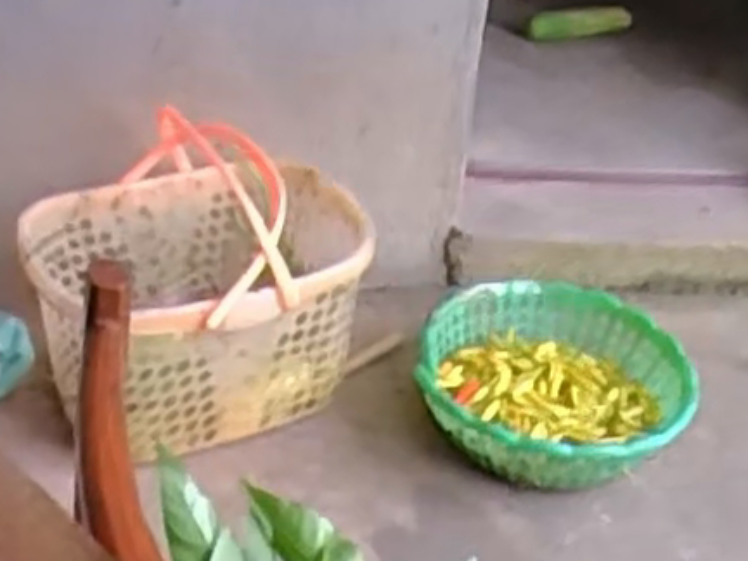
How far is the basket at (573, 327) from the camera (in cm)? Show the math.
Endpoints: (413, 380), (699, 380)
Physical size ≈ 35.3 cm
Size in pixels = 699 - 413 = 286 px
Focal length ≈ 1210 px
Depth = focal length · physical size / size in pixels = 1210 · 35.3 / 286 = 149.3 cm
